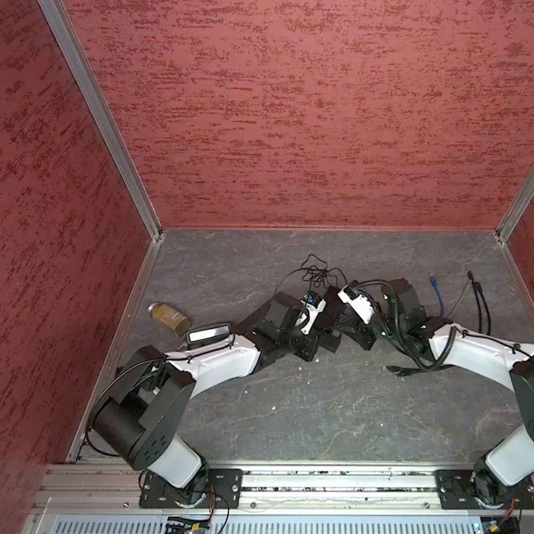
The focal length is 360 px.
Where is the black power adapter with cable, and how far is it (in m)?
(315, 268), 1.131 m
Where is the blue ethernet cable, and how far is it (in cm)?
(431, 277), 111.4 cm
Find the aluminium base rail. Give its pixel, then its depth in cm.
(267, 491), 76.5 cm
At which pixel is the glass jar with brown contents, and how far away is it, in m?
(165, 316), 0.964 m
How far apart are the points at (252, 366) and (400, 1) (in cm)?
79.2
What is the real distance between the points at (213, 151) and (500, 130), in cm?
80.0
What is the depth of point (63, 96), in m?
0.821
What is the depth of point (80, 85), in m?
0.872
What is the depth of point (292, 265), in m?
1.149
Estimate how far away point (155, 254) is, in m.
1.207
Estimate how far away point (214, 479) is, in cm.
75.6
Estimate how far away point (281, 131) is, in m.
0.987
